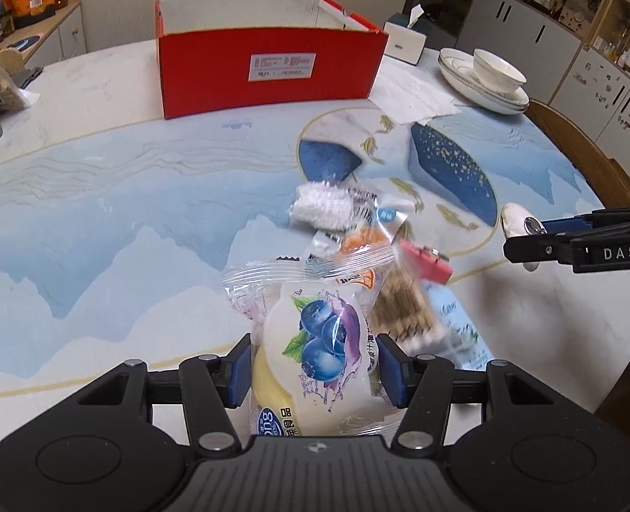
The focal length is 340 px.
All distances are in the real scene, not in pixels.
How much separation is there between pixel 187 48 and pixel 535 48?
7.772 feet

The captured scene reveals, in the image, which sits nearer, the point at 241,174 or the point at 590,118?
the point at 241,174

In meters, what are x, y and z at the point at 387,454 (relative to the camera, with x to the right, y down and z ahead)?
(0.014, 0.038, 0.055)

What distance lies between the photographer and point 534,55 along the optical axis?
5.285ft

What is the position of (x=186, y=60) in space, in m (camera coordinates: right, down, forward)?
(-0.136, -0.207, 0.297)

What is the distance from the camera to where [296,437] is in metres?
0.061

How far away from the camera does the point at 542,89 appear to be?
5.471 feet

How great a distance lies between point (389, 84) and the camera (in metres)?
0.488

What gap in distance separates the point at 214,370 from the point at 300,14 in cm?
58.9

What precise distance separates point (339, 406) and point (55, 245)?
0.896 feet

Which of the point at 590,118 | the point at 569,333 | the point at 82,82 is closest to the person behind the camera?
the point at 569,333

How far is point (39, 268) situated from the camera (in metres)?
0.218

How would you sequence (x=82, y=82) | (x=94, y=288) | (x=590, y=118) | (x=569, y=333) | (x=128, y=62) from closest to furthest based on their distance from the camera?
(x=94, y=288)
(x=569, y=333)
(x=82, y=82)
(x=128, y=62)
(x=590, y=118)

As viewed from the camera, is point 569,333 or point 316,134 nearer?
point 569,333

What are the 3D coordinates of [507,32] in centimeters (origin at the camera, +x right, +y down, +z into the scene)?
(136.2, -158.5, 172.1)

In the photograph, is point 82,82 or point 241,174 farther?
point 82,82

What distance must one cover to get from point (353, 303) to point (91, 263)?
0.223 meters

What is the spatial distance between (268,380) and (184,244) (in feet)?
0.574

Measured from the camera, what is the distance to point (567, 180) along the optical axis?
1.519ft

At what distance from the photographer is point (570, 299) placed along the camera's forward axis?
303 millimetres

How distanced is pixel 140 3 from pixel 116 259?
1.137 meters

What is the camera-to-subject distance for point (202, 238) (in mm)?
266

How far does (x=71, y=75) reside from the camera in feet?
1.315
